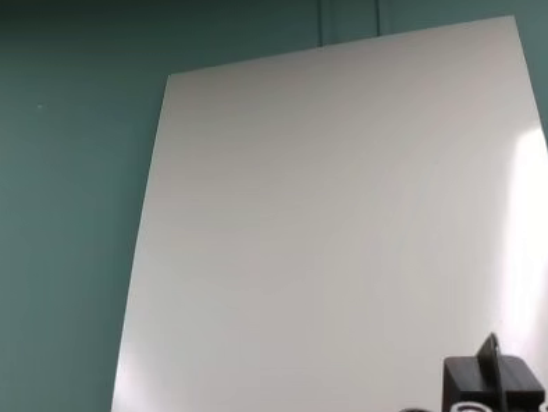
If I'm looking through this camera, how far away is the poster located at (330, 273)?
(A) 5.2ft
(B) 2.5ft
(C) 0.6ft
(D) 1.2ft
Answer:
A
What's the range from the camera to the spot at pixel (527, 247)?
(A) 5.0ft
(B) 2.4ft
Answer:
A
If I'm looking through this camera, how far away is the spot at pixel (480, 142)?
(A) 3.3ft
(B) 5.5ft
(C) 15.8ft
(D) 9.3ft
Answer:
B
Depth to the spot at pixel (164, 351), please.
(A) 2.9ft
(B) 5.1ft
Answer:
B
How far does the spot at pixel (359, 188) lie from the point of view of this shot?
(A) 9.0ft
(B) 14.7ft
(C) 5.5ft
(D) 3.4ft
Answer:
C
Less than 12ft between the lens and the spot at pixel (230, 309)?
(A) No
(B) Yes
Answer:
B
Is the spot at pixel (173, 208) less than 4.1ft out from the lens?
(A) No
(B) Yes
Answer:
A
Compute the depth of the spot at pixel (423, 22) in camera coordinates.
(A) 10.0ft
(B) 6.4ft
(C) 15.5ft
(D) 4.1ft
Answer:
B
